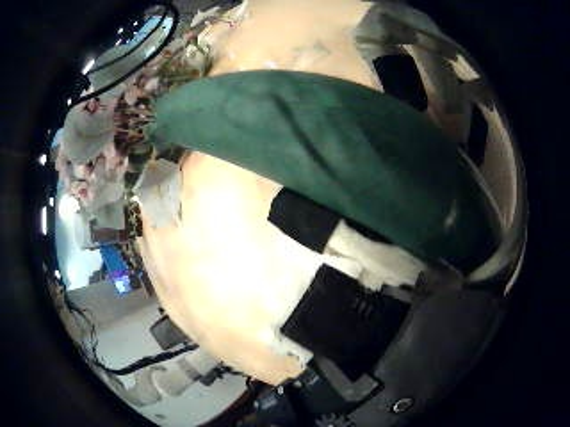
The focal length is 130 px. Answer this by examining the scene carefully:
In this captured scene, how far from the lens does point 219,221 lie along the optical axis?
0.285 feet

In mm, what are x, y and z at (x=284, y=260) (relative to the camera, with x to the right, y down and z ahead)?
(2, 26, 67)

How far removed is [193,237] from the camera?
110 millimetres

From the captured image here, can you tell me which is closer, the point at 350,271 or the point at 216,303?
the point at 350,271

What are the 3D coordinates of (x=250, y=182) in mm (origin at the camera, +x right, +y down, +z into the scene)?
(-16, -15, 71)

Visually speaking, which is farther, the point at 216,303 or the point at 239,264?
the point at 216,303

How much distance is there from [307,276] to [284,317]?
1.56 inches

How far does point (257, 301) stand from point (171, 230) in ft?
0.455

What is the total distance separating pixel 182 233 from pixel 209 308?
0.305ft

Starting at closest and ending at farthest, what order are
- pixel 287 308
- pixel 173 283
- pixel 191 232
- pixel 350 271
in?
pixel 350 271
pixel 287 308
pixel 191 232
pixel 173 283

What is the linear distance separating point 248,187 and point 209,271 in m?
0.088

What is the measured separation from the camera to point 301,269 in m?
0.063

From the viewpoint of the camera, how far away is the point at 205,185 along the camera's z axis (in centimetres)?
9.1

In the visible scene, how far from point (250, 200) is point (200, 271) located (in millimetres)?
101

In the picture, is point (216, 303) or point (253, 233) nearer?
point (253, 233)

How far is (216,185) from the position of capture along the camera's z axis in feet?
0.278

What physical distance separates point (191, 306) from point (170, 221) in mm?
143

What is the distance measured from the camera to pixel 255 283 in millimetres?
79

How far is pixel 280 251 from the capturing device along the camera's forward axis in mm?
67

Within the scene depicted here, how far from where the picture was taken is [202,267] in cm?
11.0

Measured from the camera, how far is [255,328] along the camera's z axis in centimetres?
8.8

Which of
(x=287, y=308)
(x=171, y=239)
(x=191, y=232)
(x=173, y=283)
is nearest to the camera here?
(x=287, y=308)

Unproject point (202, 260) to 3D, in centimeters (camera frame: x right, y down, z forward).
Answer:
(-7.2, 4.6, 10.8)
